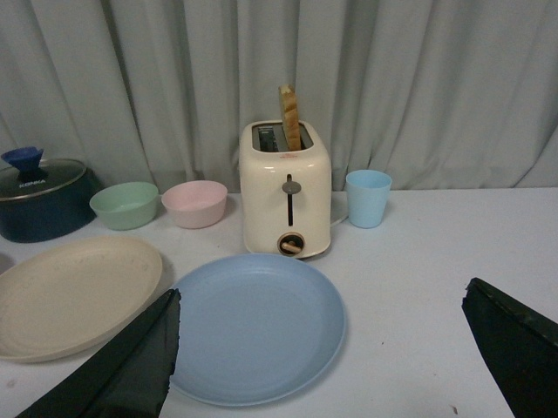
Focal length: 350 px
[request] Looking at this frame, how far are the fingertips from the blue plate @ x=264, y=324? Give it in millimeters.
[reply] 340 millimeters
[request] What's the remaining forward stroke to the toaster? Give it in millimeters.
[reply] 333 millimeters
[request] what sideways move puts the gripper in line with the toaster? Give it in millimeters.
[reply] 1 millimeter left
